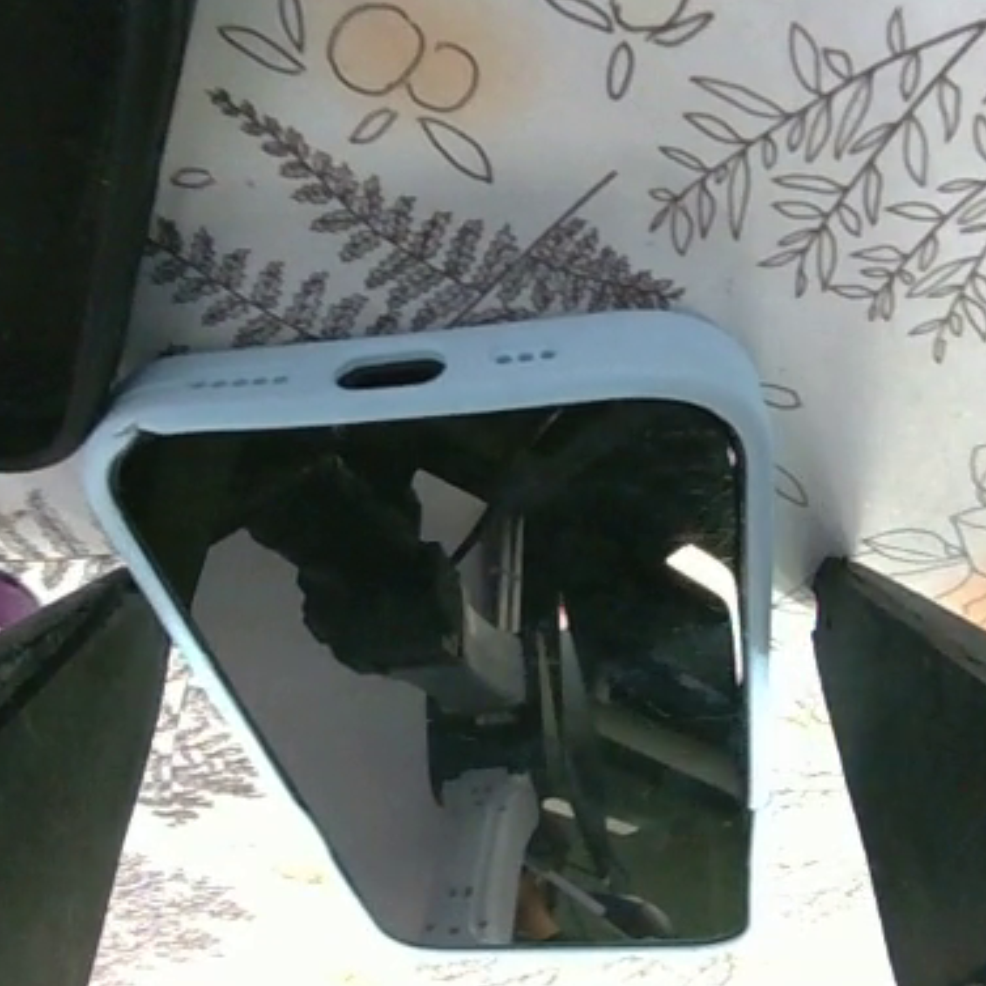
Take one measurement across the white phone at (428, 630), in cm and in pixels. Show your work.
Physical size ~ 7.4 cm
Edges: (168, 630), (767, 630)
Size in the image = 767 - 168 = 599 px
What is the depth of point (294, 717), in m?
0.16
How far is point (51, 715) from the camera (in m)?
0.11
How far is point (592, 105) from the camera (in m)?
0.10
